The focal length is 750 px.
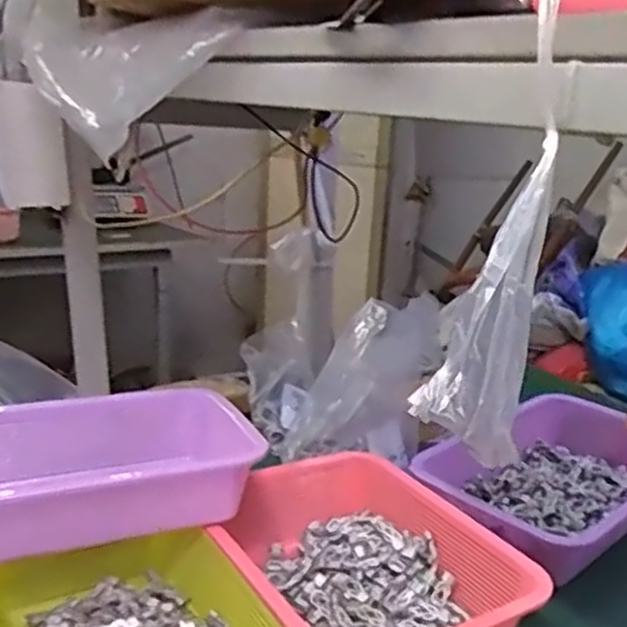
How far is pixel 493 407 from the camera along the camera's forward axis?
33.1 centimetres

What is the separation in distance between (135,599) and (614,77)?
54.1 centimetres

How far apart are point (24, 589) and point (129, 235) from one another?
4.380ft

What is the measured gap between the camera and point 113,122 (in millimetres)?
603

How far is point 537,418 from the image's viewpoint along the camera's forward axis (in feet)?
2.95

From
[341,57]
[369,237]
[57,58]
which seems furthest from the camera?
[369,237]

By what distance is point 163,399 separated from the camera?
0.76 m

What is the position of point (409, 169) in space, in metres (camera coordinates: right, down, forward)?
(0.318, -0.463, 2.479)

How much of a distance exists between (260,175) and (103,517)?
1.96 metres

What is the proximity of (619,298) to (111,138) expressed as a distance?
1337mm

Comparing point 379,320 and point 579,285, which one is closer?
point 379,320

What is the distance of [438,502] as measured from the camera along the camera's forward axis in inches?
28.76

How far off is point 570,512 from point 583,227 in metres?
1.38

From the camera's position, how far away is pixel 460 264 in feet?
7.06

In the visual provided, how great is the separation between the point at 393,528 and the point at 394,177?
190.3 cm

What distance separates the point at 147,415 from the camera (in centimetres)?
76.2

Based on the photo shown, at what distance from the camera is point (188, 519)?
0.62 meters

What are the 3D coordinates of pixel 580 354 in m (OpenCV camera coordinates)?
(0.634, 0.096, 1.713)

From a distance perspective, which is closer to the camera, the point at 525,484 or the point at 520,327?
the point at 520,327

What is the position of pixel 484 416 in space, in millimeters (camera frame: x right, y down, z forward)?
(78, 47, 334)

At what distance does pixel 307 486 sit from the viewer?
2.507ft

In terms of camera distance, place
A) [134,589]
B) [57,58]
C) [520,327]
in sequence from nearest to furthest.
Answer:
[520,327], [134,589], [57,58]

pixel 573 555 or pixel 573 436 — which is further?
pixel 573 436
